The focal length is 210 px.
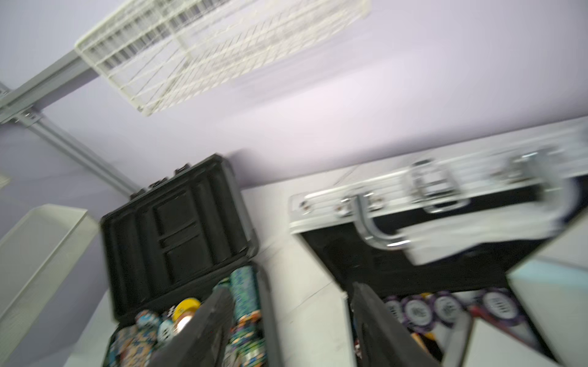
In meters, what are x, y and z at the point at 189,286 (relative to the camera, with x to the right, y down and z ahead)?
(-0.195, 0.190, 0.398)

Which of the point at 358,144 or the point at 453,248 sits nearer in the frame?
the point at 453,248

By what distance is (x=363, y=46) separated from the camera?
33.4 cm

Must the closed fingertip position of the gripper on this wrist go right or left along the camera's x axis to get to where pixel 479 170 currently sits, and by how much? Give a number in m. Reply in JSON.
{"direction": "right", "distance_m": 0.117}

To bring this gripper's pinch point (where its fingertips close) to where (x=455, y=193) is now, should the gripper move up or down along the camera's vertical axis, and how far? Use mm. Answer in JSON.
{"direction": "up", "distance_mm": 44}

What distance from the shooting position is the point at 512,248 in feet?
0.720

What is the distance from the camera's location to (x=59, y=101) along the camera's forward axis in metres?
0.468

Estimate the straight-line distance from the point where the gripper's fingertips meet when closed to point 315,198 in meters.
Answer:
0.081

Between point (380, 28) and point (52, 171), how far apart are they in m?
0.797

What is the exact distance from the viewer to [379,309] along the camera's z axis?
7.6 cm

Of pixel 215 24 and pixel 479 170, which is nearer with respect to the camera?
pixel 479 170

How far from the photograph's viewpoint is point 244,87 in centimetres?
40.1

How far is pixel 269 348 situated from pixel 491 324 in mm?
279

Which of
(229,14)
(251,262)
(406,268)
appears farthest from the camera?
(251,262)

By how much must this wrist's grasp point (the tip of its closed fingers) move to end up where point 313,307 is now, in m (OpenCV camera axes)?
(0.038, 0.146, 0.248)

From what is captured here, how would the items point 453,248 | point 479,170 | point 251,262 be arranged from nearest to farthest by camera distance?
1. point 453,248
2. point 479,170
3. point 251,262

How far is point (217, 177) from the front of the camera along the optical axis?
1.513 ft

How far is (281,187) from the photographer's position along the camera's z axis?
1.793 ft

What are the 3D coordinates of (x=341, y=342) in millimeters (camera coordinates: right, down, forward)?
(74, 221, 300)

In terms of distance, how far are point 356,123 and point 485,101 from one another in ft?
0.758

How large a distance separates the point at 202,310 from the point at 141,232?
1.715 ft

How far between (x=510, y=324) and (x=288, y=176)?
17.61 inches

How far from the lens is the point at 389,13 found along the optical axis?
0.301 m

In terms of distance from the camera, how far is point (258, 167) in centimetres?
54.8

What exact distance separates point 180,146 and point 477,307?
622mm

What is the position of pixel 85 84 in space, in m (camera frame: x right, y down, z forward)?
(-0.430, -0.189, 0.431)
